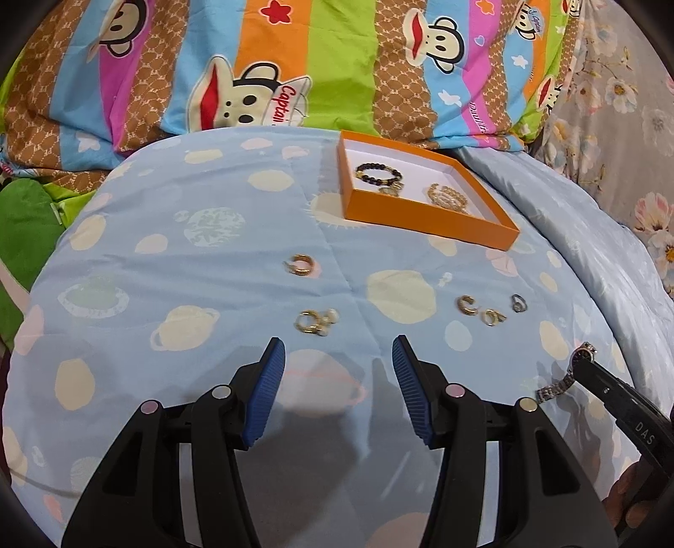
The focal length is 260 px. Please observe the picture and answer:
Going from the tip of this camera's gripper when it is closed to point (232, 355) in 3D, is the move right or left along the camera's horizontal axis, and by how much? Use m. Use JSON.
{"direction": "left", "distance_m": 0.056}

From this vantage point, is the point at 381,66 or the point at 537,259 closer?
the point at 537,259

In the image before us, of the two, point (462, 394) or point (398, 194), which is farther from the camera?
point (398, 194)

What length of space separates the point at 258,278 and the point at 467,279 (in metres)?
0.173

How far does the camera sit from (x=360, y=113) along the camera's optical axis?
432 mm

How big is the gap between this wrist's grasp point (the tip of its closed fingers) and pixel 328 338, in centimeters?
1.8

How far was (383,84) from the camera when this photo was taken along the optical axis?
0.432 metres

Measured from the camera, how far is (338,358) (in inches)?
5.53

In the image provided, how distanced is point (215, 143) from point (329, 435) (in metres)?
0.373

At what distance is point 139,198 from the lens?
197 millimetres

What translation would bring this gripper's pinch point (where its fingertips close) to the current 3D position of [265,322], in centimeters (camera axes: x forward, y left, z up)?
(1.6, 4.1, 0.7)

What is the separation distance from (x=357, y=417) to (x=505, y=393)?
0.108m

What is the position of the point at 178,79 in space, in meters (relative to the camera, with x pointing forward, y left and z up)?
(0.293, 0.277, 0.341)

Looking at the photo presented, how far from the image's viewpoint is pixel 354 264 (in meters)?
0.194

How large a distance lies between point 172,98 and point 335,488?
21.18 inches

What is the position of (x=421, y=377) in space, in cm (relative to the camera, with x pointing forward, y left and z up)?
(8.4, -3.0, -3.7)

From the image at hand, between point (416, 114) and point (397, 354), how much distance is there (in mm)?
506

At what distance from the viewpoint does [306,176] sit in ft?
0.899

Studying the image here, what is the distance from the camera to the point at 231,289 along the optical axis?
6.15 inches

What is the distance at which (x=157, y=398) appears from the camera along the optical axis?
9.8 centimetres

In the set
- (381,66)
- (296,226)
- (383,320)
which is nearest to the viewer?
(383,320)

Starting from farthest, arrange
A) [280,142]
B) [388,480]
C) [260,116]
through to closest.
[260,116]
[280,142]
[388,480]

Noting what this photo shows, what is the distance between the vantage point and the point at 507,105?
561mm

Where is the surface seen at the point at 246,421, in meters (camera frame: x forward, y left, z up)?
(0.066, 0.027, -0.044)

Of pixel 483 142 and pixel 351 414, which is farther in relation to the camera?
pixel 483 142

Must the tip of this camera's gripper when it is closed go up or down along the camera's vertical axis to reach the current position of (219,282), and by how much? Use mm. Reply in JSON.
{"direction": "up", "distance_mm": 29}

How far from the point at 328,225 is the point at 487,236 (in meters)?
0.175
